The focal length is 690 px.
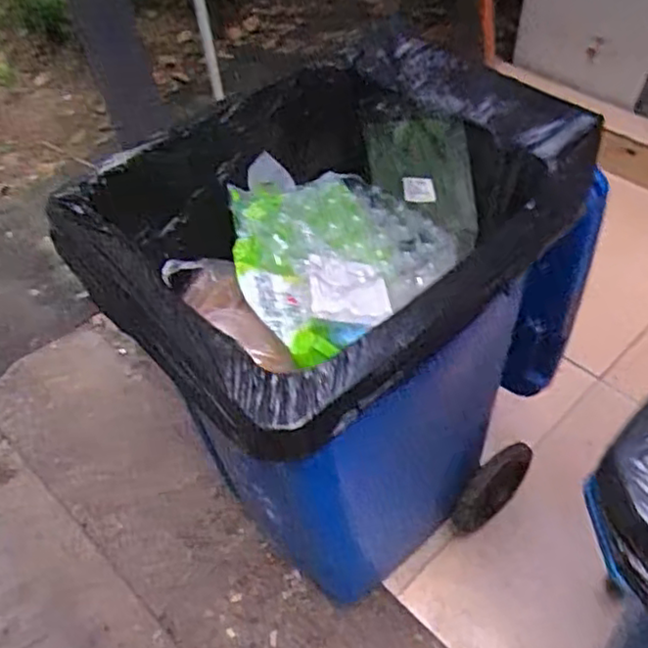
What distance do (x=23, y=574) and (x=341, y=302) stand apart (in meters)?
0.901

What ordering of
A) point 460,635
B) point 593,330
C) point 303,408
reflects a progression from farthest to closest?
point 593,330 → point 460,635 → point 303,408

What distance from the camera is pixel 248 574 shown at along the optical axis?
1.156 metres

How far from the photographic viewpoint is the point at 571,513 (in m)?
1.108

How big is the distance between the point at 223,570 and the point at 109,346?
1.896ft

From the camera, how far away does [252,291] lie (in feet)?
2.477

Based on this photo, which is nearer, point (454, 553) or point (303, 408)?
point (303, 408)

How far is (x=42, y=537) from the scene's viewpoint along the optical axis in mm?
1276

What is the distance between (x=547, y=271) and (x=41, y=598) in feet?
3.351

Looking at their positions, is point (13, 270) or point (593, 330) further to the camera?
point (593, 330)

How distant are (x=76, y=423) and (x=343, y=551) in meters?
0.632

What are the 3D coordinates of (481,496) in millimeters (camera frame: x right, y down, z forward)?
(257, 283, 1123)

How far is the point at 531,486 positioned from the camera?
1165 millimetres

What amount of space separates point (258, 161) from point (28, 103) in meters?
1.349

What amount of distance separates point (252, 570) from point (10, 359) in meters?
0.725

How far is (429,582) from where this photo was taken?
111.1 centimetres

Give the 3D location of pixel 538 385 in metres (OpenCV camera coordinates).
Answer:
(0.318, 0.090, 1.015)

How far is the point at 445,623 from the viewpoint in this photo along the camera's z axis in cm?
107.3

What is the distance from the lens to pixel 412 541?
1.102m

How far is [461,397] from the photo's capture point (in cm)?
98.0

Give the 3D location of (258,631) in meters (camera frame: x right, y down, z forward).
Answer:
(-0.104, 0.492, 1.098)

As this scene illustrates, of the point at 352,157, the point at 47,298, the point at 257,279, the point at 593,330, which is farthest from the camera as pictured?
the point at 593,330

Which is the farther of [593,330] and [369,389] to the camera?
[593,330]
